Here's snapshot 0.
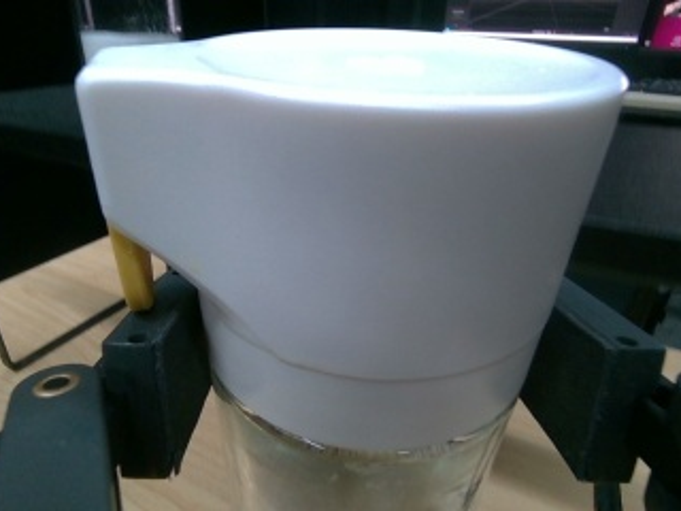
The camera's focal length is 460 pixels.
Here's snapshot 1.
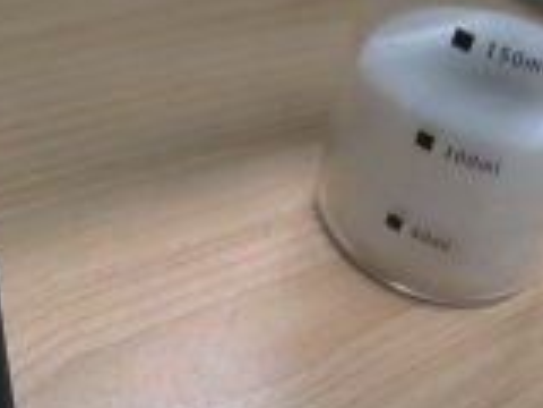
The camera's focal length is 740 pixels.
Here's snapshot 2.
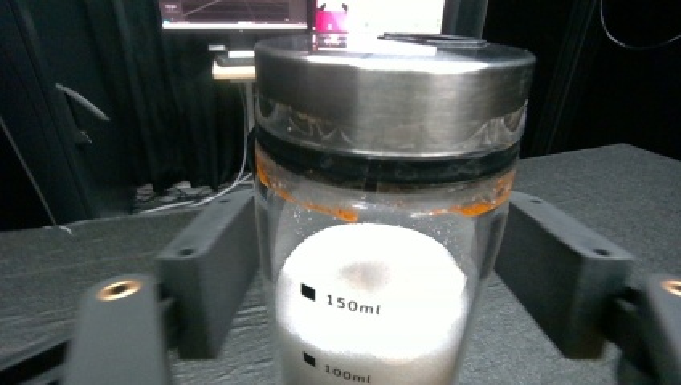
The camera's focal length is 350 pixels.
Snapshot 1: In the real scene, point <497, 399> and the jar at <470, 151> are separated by 4.1 cm, point to point.
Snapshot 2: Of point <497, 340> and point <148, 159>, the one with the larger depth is point <148, 159>.
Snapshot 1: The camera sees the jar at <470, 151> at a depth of 10.6 cm.
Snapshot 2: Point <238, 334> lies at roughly 14.4 cm from the camera.
